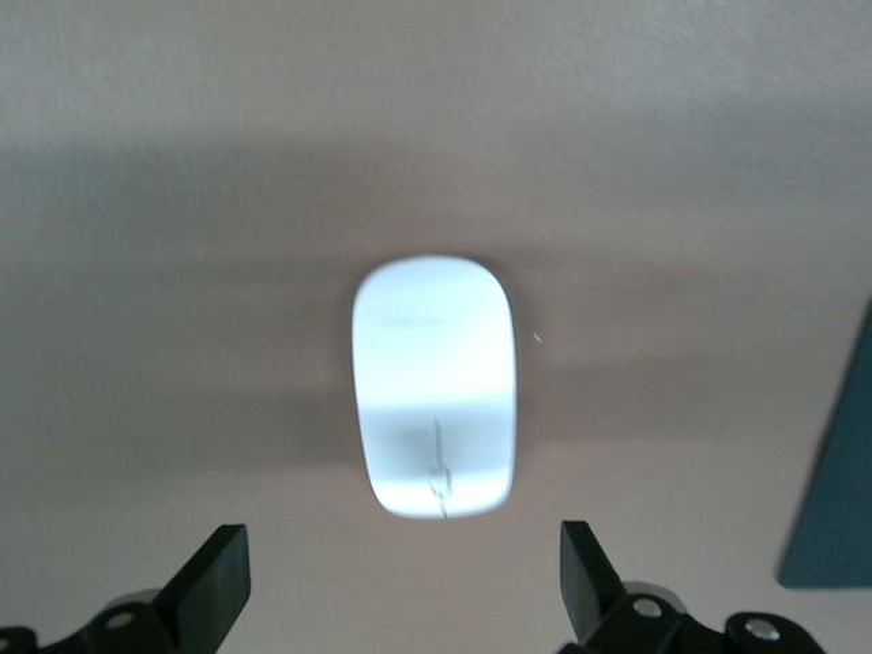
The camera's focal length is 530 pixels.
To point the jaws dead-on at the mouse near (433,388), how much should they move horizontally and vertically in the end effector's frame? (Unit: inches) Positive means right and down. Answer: (0.3, -1.5)
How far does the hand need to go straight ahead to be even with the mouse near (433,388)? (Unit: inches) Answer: 1.6
